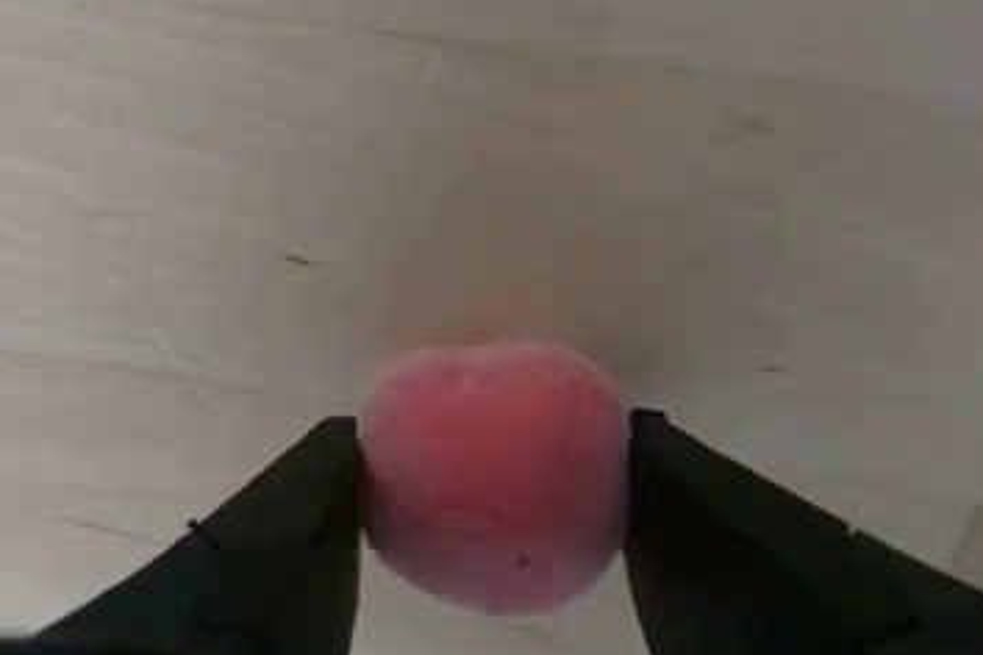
How wide is the pink fuzzy fruit where the fingers would close on it?
a: 1.1 inches b: 2.2 inches
a
